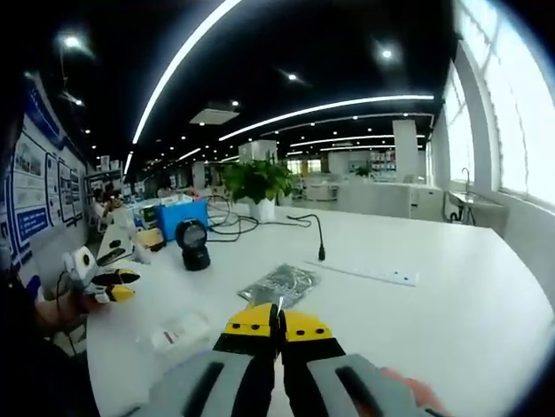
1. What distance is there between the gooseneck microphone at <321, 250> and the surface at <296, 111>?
4.39 meters
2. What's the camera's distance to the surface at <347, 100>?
3.39 meters
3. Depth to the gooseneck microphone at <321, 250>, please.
0.47 meters
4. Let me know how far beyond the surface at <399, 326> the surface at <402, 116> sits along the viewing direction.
3.61 meters
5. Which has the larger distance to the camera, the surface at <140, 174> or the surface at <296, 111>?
The surface at <140, 174>
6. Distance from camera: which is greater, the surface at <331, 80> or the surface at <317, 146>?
The surface at <317, 146>
